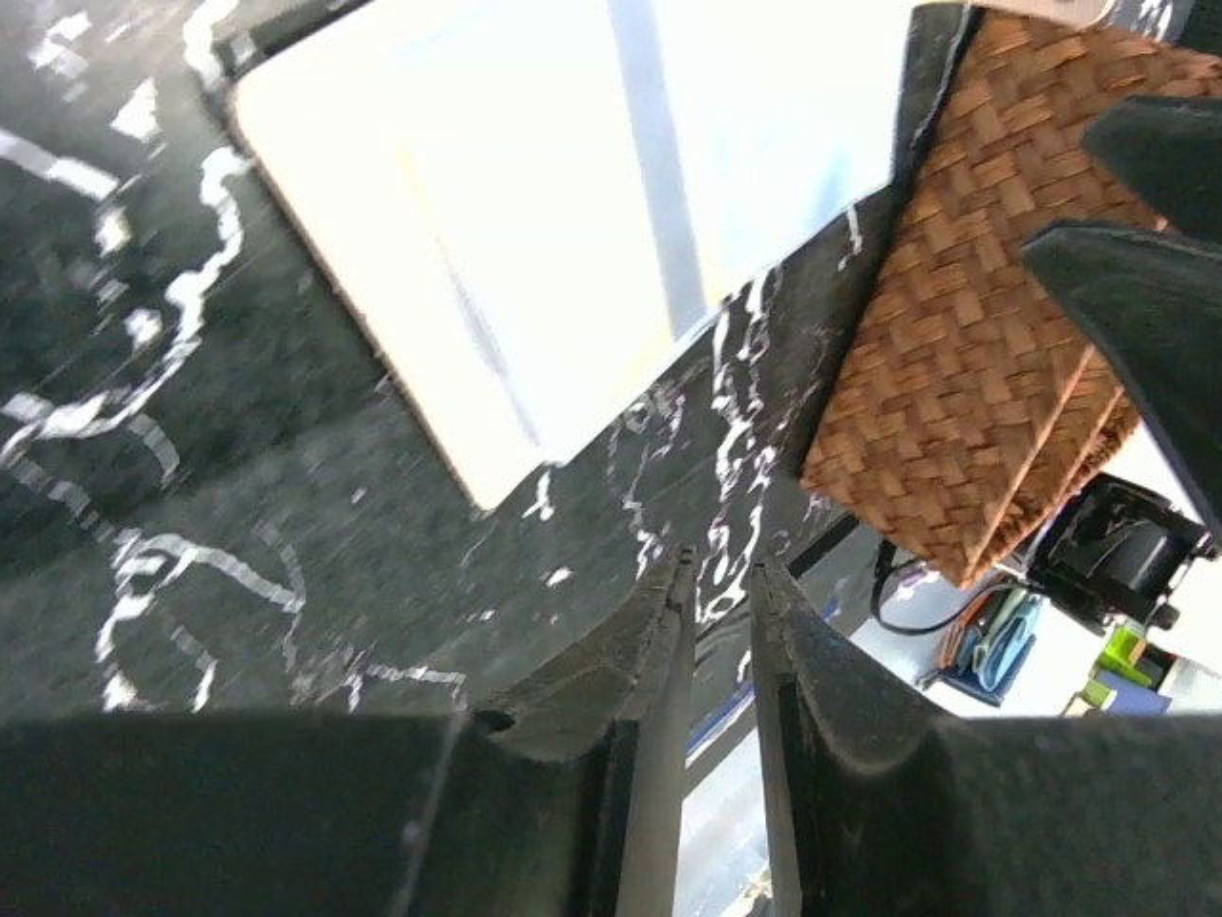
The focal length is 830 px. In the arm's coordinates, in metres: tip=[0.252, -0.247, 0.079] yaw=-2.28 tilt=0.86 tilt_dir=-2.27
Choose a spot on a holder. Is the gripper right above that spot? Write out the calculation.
Holder: pixel (959, 316)
Where the gripper would land: (506, 408)
Error right in the image ≈ 0.151 m
Error up in the image ≈ -0.052 m, ignoring height (the point only appears above the landing spot because of the viewpoint)
Image right, in the arm's axes = (cos(yaw), sin(yaw)) = (cos(-2.28), sin(-2.28)) = (-0.651, -0.759)
Image up, in the arm's axes = (-sin(yaw), cos(yaw)) = (0.759, -0.651)
Move = error right × image right + error up × image up = 0.151 × (-0.651, -0.759) + (-0.052) × (0.759, -0.651) = (-0.138, -0.081) m
Target = tip + move = (0.252, -0.247) + (-0.138, -0.081) = (0.114, -0.328) m
Distance to move = √((-0.138)² + (-0.081)²) = 0.160 m
Lined up (within 0.02 m)? 0.160 ≥ 0.02, so no
